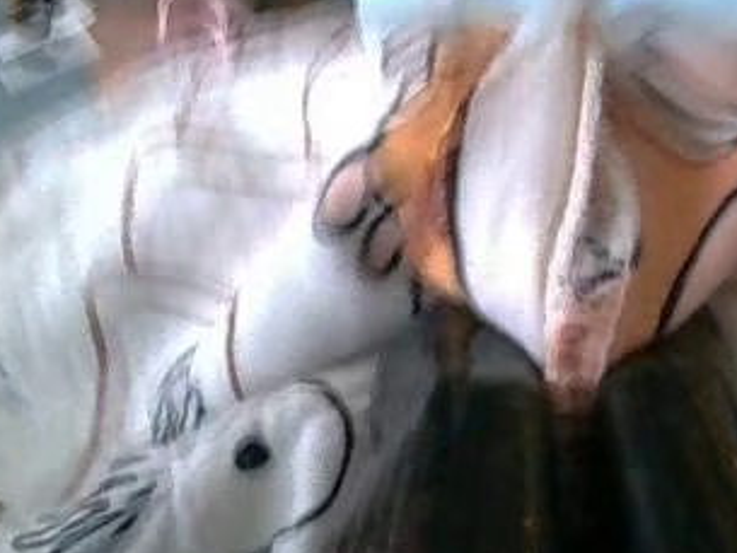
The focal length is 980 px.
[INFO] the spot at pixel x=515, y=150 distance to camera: 8.5 centimetres.
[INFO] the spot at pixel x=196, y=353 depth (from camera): 11.9 centimetres.
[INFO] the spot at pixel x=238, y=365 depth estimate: 11.0 centimetres.
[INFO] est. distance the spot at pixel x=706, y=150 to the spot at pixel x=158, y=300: 7.3 centimetres.
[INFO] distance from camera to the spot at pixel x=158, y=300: 12.9 centimetres.
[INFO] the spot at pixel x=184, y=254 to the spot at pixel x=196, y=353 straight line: 1.5 centimetres.
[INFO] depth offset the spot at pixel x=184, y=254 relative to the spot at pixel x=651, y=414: 6.1 centimetres.
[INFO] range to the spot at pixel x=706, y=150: 8.6 centimetres.
